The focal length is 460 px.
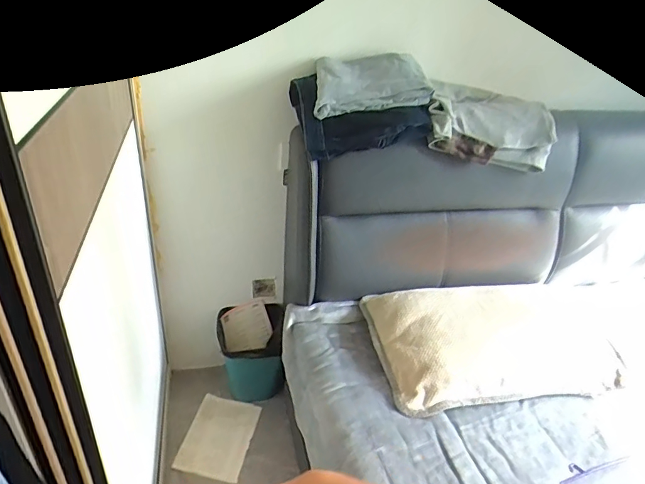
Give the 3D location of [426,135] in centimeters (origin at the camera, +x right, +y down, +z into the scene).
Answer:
(27.8, -28.5, 122.0)

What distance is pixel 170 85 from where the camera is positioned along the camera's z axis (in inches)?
58.36

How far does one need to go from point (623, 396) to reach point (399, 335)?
2.042 feet

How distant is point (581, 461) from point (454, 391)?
33.4 cm

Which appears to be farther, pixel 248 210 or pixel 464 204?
pixel 248 210

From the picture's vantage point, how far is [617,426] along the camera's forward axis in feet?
3.850

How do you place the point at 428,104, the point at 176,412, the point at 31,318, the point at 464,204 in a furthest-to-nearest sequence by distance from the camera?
the point at 176,412, the point at 464,204, the point at 428,104, the point at 31,318

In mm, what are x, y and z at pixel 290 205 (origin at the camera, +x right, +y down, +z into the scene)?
(-96, -109, 1377)

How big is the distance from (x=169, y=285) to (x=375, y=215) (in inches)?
34.71

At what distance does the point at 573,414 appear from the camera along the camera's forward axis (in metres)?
1.204

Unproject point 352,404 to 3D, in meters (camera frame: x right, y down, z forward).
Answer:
(0.076, 0.413, 1.157)

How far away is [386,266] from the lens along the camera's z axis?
4.658 ft

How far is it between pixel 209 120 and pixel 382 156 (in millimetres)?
633

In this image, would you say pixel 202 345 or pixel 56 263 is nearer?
pixel 56 263

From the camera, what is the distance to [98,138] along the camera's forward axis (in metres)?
0.812

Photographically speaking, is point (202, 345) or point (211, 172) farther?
point (202, 345)

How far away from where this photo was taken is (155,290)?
1.406m

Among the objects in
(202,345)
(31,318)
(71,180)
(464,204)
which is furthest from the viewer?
(202,345)

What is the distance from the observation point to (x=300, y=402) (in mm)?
1303

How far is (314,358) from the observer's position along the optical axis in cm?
127.4

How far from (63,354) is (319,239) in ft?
2.620

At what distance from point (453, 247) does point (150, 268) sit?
930 mm

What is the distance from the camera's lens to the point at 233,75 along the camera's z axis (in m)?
1.417
